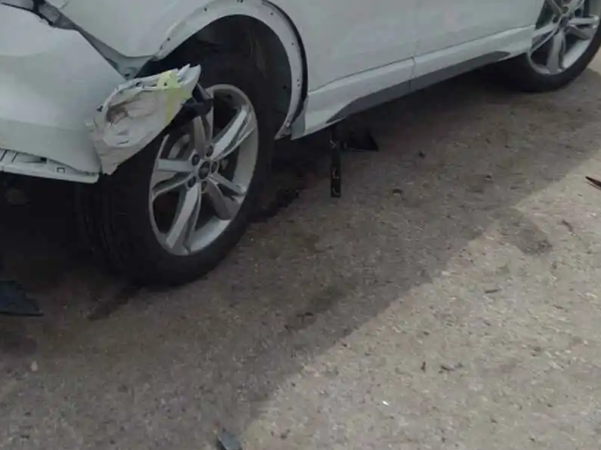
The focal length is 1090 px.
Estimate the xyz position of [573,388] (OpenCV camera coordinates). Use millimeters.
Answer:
(825, 492, 3612)

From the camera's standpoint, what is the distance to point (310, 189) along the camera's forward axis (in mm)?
4684

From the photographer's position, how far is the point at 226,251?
3943 mm

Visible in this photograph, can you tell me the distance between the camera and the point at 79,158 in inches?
121

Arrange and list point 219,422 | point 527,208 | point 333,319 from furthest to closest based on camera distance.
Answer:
point 527,208 > point 333,319 > point 219,422

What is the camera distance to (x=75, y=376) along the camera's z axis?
3301 millimetres

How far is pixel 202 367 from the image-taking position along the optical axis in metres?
3.43

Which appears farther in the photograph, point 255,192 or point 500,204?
point 500,204

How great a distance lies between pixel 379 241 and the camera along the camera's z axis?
432 centimetres

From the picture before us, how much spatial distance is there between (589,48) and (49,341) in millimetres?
3962

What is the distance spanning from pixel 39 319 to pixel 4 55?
1019mm

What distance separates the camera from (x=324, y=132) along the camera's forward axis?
5280 mm

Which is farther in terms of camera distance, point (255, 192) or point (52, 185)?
point (255, 192)

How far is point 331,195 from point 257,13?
1.18 metres

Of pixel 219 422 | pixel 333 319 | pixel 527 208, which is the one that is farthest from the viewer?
pixel 527 208

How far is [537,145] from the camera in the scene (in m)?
5.42

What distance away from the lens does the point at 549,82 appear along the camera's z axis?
6073 mm

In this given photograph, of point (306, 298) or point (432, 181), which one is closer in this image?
point (306, 298)

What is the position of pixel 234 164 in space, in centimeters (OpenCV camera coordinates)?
(-23, -21, 388)

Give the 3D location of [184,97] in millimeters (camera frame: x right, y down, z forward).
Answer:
(-340, -374, 3191)

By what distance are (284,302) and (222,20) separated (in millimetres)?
996

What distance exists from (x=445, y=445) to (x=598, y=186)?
2.15m

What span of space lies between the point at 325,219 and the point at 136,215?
47.1 inches
